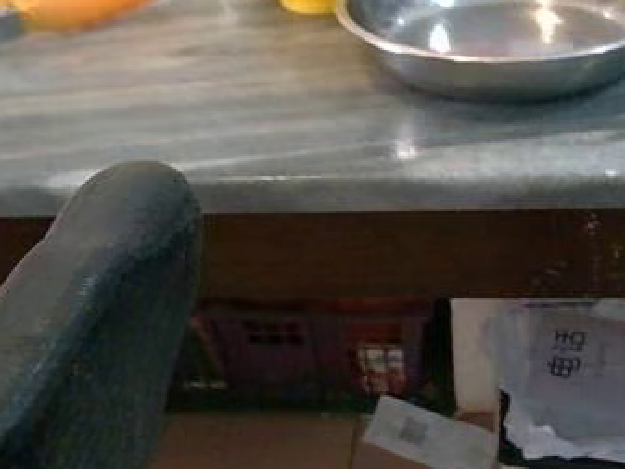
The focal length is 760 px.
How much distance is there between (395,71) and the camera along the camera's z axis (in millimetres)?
316

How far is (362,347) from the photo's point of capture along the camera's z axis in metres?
1.026

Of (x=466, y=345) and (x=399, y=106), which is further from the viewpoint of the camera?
(x=466, y=345)

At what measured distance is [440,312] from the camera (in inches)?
38.96

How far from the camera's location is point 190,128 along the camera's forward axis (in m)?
0.337

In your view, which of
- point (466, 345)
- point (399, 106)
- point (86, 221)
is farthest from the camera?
point (466, 345)

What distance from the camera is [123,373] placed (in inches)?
2.97

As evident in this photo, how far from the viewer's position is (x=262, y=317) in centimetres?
102.0

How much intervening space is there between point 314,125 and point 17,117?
0.147 m

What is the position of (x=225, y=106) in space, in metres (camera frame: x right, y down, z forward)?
(-0.039, -0.059, 0.350)

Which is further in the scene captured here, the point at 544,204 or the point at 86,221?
the point at 544,204

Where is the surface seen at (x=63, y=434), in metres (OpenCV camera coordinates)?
(-0.020, 0.016, 0.065)

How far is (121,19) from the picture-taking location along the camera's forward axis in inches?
17.79

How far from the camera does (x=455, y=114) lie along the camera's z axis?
31.5 centimetres

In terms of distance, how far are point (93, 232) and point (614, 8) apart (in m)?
0.341

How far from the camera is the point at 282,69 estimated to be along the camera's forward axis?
0.370 m

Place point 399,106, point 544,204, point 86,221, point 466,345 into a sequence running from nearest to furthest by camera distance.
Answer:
point 86,221 < point 544,204 < point 399,106 < point 466,345

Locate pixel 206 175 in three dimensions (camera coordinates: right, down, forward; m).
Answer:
(-0.041, -0.024, 0.307)

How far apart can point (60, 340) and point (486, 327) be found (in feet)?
2.859

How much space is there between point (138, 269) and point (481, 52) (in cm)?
30.5

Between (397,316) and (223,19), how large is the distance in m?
0.617

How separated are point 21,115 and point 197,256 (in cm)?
30.1
